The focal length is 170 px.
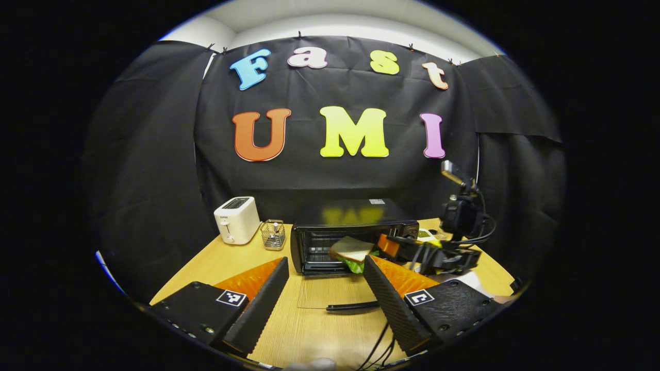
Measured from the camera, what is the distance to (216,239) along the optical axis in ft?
1.752

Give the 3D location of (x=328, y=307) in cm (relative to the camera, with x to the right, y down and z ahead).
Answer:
(0.0, 29.7, 27.4)

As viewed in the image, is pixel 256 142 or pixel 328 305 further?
pixel 256 142

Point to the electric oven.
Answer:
(356,234)

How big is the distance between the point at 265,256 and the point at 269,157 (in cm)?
48.7

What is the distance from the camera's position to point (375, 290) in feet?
0.349

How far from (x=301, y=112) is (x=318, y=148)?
21.7 cm

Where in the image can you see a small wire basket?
(273, 234)

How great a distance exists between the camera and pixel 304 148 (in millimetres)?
717

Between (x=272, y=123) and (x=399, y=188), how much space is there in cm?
71.2

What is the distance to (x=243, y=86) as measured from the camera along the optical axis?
61.5 centimetres

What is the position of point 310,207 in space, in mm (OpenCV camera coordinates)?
(-53, 61, 477)

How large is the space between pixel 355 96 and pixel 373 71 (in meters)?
0.228

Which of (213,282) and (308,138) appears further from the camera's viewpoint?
(308,138)

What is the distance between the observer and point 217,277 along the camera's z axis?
1.093ft

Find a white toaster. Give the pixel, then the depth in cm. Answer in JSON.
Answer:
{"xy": [237, 220], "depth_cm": 49.0}

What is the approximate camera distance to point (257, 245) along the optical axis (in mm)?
536

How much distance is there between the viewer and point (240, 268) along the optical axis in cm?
39.7

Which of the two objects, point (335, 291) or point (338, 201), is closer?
point (335, 291)

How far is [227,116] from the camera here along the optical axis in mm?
646
